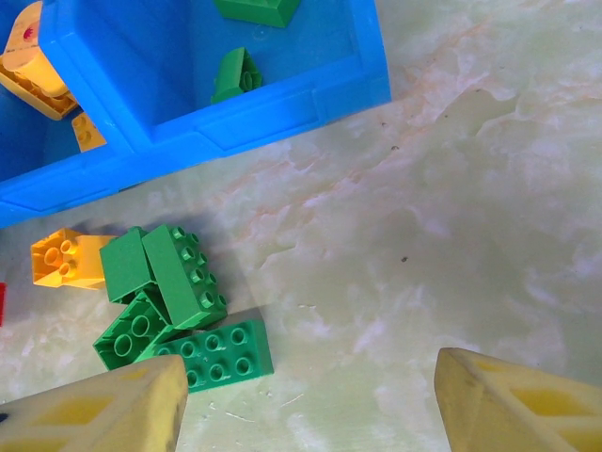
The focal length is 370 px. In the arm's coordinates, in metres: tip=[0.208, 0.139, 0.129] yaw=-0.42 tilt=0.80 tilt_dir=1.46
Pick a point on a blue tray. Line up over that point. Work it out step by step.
Blue tray: pixel (136, 61)
Where the gripper would land: (376, 356)
Gap right in the picture ≈ -0.120 m
Gap up in the picture ≈ 0.173 m
Picture right, in the arm's axes = (cos(yaw), sin(yaw)) = (cos(-0.42), sin(-0.42)) = (0.913, -0.408)
Picture up, in the arm's axes = (-sin(yaw), cos(yaw)) = (0.408, 0.913)
Move = gap right × picture right + gap up × picture up = -0.120 × (0.913, -0.408) + 0.173 × (0.408, 0.913) = (-0.039, 0.207) m
New position = tip + move = (0.208, 0.139) + (-0.039, 0.207) = (0.169, 0.346) m
Distance to move = √((-0.039)² + 0.207²) = 0.211 m
Lined up before moving (within 0.02 m)? 0.211 ≥ 0.02, so no
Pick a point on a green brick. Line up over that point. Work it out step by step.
Green brick: pixel (227, 355)
Where the gripper would land: (376, 356)
Gap right in the picture ≈ -0.081 m
Gap up in the picture ≈ 0.002 m
Picture right, in the arm's axes = (cos(yaw), sin(yaw)) = (cos(-0.42), sin(-0.42)) = (0.913, -0.408)
Picture up, in the arm's axes = (-sin(yaw), cos(yaw)) = (0.408, 0.913)
Move = gap right × picture right + gap up × picture up = -0.081 × (0.913, -0.408) + 0.002 × (0.408, 0.913) = (-0.073, 0.035) m
New position = tip + move = (0.208, 0.139) + (-0.073, 0.035) = (0.135, 0.174) m
Distance to move = √((-0.073)² + 0.035²) = 0.081 m
Lined up before moving (within 0.02 m)? 0.081 ≥ 0.02, so no
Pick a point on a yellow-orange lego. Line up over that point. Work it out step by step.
Yellow-orange lego: pixel (66, 258)
Where the gripper would land: (376, 356)
Gap right in the picture ≈ -0.199 m
Gap up in the picture ≈ 0.066 m
Picture right, in the arm's axes = (cos(yaw), sin(yaw)) = (cos(-0.42), sin(-0.42)) = (0.913, -0.408)
Picture up, in the arm's axes = (-sin(yaw), cos(yaw)) = (0.408, 0.913)
Move = gap right × picture right + gap up × picture up = -0.199 × (0.913, -0.408) + 0.066 × (0.408, 0.913) = (-0.155, 0.141) m
New position = tip + move = (0.208, 0.139) + (-0.155, 0.141) = (0.053, 0.280) m
Distance to move = √((-0.155)² + 0.141²) = 0.210 m
Lined up before moving (within 0.02 m)? 0.210 ≥ 0.02, so no
